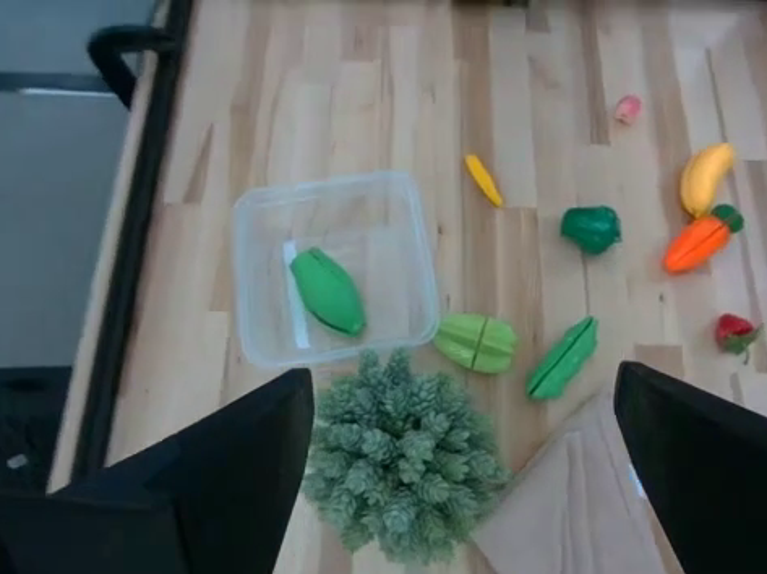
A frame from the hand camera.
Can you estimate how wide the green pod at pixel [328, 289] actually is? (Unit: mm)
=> The green pod at pixel [328, 289]: about 49mm.
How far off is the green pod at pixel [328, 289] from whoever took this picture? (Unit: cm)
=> 47.4cm.
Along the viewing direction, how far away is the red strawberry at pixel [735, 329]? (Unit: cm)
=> Somewhere near 49.1cm.
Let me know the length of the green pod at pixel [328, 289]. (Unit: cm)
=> Roughly 9.1cm.
